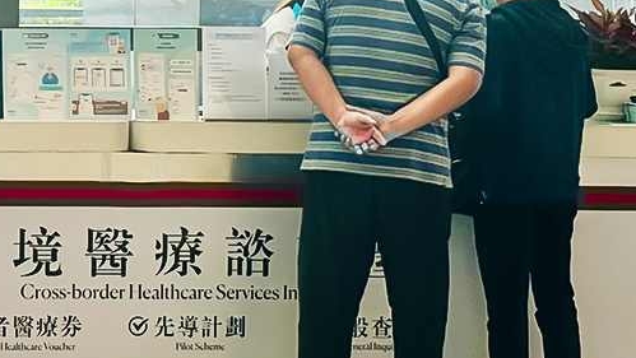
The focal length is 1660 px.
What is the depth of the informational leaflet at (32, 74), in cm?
539.8
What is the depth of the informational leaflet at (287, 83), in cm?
547.3
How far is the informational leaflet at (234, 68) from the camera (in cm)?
546.1
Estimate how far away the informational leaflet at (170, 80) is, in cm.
547.7
